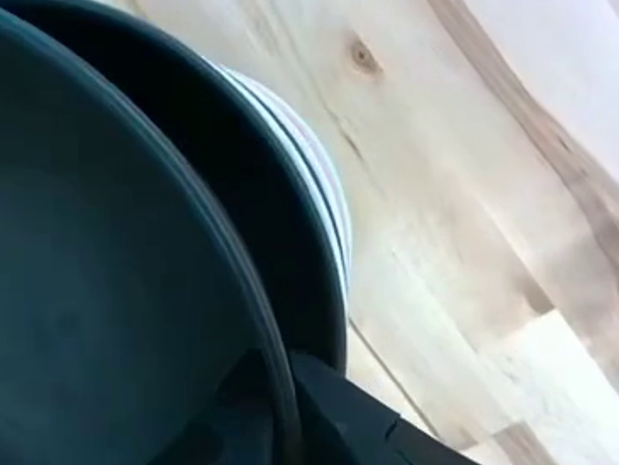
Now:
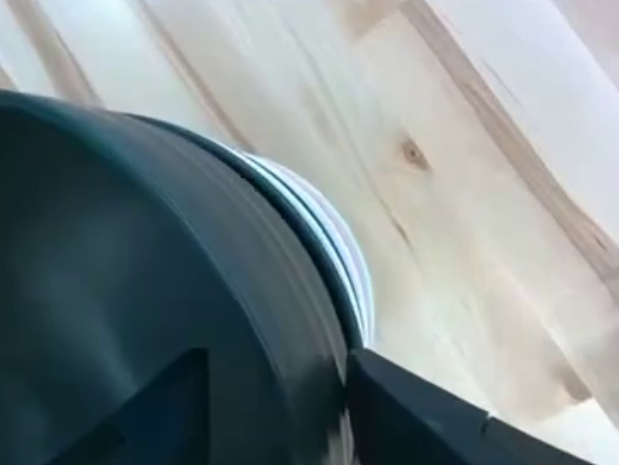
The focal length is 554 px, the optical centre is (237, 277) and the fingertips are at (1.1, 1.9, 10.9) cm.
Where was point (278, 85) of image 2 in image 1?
out of view
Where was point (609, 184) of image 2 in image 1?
[573, 77]
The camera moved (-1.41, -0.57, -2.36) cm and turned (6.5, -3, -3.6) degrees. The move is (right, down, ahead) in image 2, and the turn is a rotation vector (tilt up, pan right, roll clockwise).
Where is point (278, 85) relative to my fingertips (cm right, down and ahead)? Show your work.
In image 1: out of view, so can't triangulate
Depth ≈ 30.9 cm
Right of the camera = (x − centre x) × depth ÷ focal length = (278 − 237) × 30.9 ÷ 554 = 2.3 cm
Down from the camera = (y − centre y) × depth ÷ focal length = (85 − 277) × 30.9 ÷ 554 = -10.7 cm
From the fingertips = (right, down, depth) − fingertips = (2.3, -10.7, 30.9) − (1.1, 1.9, 10.9) = (1.2, -12.6, 20.0) cm
Between the fingers? no
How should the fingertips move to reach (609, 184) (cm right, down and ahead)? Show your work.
In image 1: (573, 77)
Lens distortion: small
Without the rotation = (573, 77) rotated by (-6.5, 3, 3.6) degrees = (612, 162)
Shift in y = 162 − 184 = -22 px
Pixels from centre = 162 − 277 = -115 px
Depth = (focal length × move down − pixels from centre × move ahead) ÷ shift = (554 × (-0.57) − (-115) × (-2.36)) ÷ (-22) = (-315.78 − 271.4) ÷ (-22) = -587.18 ÷ (-22) = 26.7 cm
Right of the camera ≈ 18.2 cm
Down from the camera ≈ -4.5 cm
From the fingertips = (right, down, depth) − fingertips = (18.2, -4.5, 26.7) − (1.1, 1.9, 10.9) = (17.1, -6.4, 15.8) cm
Between the fingers? no
